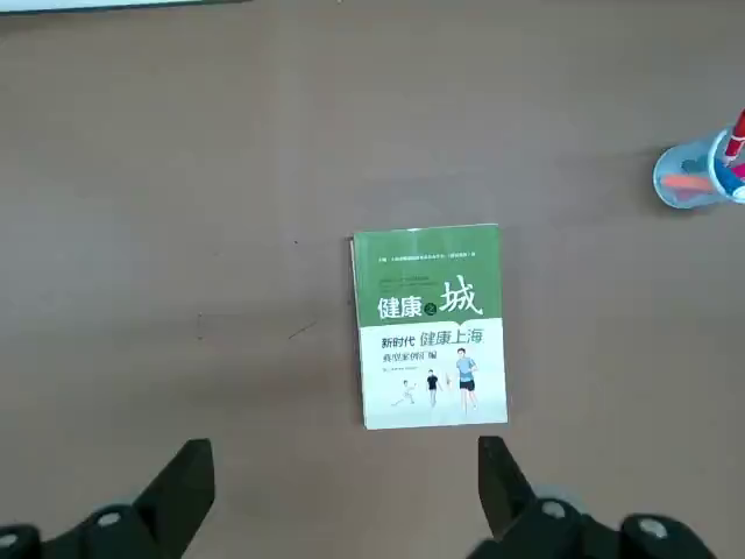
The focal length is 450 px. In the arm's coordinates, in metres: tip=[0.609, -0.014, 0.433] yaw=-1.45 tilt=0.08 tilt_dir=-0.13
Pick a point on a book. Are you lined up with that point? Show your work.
Book: pixel (427, 284)
Where the gripper would land: (361, 315)
Offset right in the picture ≈ 0.080 m
Offset up in the picture ≈ 0.035 m
Picture right, in the arm's axes = (cos(yaw), sin(yaw)) = (cos(-1.45), sin(-1.45)) = (0.121, -0.993)
Picture up, in the arm's axes = (-sin(yaw), cos(yaw)) = (0.993, 0.121)
Move = offset right × picture right + offset up × picture up = 0.080 × (0.121, -0.993) + 0.035 × (0.993, 0.121) = (0.044, -0.075) m
Goal = tip + move = (0.609, -0.014) + (0.044, -0.075) = (0.653, -0.089) m
Length of the move = √(0.044² + (-0.075)²) = 0.087 m
Lined up (within 0.02 m)? 0.087 ≥ 0.02, so no
